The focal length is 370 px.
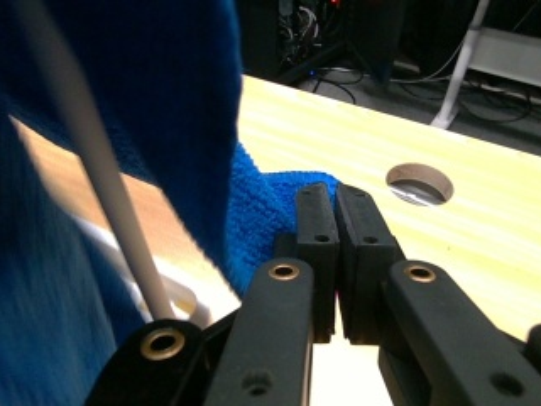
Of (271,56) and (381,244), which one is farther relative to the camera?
(271,56)

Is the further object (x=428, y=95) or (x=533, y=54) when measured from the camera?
(x=428, y=95)

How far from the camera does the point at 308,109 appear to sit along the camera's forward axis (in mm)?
348

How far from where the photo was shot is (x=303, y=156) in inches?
11.58

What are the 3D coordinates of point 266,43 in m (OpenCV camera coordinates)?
(-0.014, -0.619, 1.424)

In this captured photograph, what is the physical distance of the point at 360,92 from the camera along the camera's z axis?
1.67 meters

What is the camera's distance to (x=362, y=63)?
5.427 feet

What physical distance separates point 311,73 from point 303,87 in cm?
9.2

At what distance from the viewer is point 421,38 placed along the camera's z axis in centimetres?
163.9

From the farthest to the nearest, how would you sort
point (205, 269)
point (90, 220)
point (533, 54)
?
point (533, 54) → point (90, 220) → point (205, 269)

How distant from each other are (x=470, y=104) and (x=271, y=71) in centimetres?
90.1

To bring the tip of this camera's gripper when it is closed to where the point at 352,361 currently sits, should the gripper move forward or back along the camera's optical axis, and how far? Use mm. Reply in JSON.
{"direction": "forward", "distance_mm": 65}

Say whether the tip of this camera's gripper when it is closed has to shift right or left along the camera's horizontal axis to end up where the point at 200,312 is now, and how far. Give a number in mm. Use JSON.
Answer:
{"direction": "left", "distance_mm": 51}

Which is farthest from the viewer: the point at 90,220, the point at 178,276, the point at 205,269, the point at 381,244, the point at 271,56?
the point at 271,56

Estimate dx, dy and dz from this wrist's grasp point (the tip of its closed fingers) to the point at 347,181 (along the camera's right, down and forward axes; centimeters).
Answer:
(4.0, -2.2, 16.0)

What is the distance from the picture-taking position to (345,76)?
1.79m

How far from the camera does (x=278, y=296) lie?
0.06m

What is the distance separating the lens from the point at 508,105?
5.119 ft

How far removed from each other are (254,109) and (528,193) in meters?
0.24

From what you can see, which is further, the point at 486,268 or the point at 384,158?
the point at 384,158

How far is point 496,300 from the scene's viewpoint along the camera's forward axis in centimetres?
19.5

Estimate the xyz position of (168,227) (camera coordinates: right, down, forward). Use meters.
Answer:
(-0.066, 0.016, 0.247)

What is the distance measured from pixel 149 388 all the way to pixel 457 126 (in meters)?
1.65

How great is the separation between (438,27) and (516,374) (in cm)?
186.9

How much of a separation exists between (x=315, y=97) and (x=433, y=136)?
0.396ft

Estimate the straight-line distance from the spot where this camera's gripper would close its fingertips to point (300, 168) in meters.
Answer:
0.18

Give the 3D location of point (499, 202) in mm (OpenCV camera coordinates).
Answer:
(164, -1, 250)
